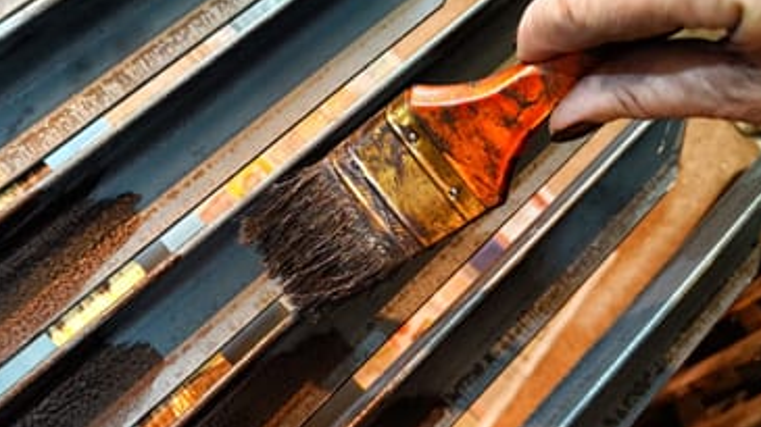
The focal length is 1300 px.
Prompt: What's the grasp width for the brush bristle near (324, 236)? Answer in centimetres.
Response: 6.6 cm

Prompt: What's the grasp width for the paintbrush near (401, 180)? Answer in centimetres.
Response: 6.2 cm

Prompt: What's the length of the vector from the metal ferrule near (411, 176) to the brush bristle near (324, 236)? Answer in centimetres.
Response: 5.3 cm

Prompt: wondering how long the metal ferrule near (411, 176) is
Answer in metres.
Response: 0.061 m

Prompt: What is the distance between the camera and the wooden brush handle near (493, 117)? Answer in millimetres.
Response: 554 mm

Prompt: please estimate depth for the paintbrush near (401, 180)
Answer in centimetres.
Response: 57.6 cm

